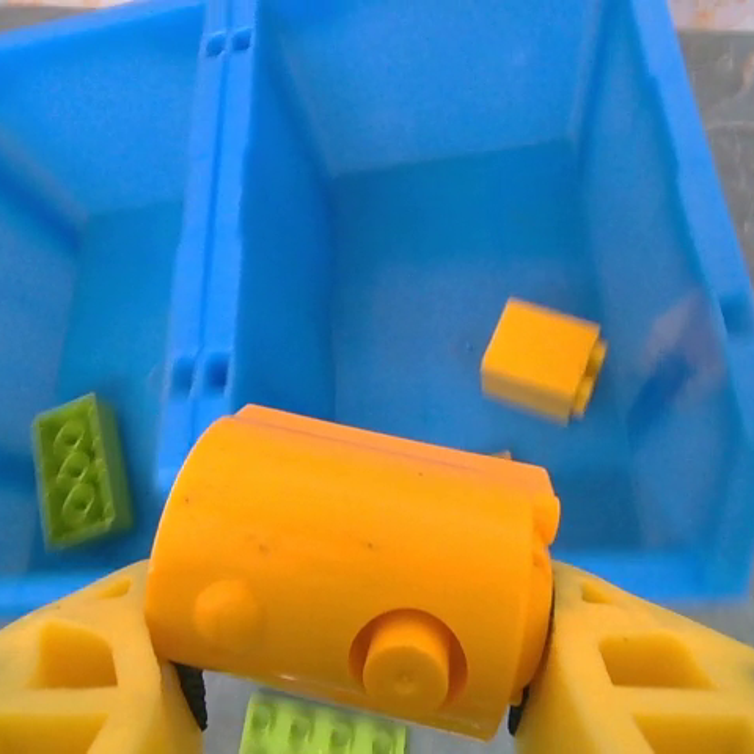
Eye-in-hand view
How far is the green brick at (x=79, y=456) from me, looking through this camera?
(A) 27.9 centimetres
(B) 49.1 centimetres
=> (A)
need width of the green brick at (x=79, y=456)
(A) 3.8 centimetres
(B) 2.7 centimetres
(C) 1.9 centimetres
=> (A)
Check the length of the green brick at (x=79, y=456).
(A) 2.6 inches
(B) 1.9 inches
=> (A)
